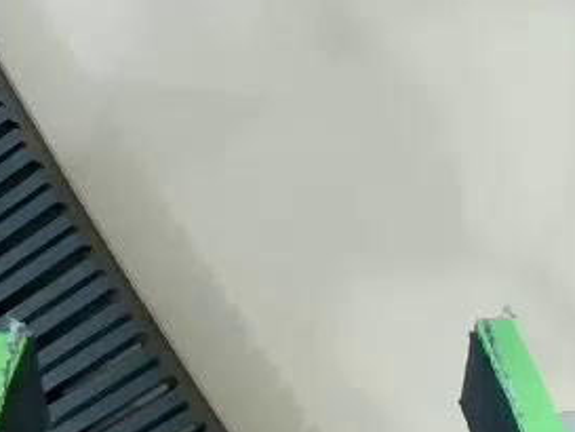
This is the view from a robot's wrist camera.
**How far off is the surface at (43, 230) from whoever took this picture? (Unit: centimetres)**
23

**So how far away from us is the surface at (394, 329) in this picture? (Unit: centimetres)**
24

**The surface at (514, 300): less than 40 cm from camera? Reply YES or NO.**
YES

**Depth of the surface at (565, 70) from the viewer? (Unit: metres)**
0.24

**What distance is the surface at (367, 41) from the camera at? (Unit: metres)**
0.25

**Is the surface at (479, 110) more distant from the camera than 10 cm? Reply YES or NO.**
YES

